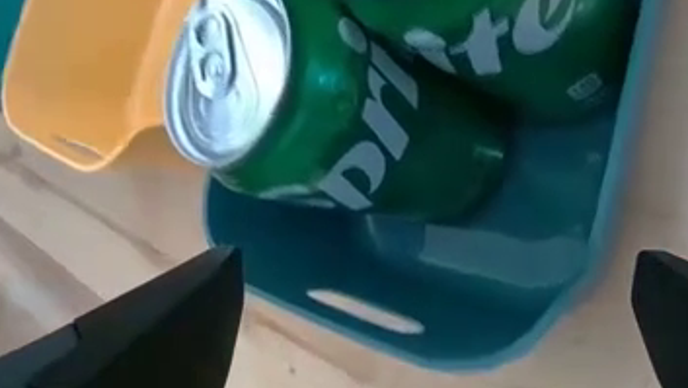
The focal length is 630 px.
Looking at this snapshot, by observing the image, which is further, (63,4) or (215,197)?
(63,4)

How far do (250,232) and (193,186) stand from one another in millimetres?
140

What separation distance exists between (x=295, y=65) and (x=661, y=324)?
0.349 feet

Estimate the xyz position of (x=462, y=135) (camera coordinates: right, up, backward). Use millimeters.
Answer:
(41, 20, -216)

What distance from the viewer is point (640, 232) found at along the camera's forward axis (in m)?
0.22

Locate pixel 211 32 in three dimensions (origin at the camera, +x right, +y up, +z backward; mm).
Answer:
(-37, 45, -175)

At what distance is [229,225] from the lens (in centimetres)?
24.5

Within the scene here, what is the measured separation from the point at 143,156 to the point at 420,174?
0.509 ft

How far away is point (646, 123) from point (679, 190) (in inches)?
1.05

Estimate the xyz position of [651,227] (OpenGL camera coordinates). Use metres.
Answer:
(0.109, -0.012, -0.217)

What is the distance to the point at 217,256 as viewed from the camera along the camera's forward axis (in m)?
0.10

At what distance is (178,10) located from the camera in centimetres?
40.5

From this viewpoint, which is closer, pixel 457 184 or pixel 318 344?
pixel 457 184

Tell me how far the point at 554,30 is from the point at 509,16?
20 millimetres

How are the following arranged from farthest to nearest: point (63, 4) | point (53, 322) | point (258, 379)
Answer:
point (53, 322) > point (63, 4) > point (258, 379)

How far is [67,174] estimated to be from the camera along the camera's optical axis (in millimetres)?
470

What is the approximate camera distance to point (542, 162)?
0.791 ft

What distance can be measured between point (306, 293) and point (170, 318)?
146 mm

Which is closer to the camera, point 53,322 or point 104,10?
point 104,10

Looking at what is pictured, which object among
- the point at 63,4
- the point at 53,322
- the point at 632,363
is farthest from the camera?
the point at 53,322

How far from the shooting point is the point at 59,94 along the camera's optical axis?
38.6cm

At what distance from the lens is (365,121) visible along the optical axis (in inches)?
6.93

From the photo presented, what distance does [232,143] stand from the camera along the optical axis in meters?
0.17
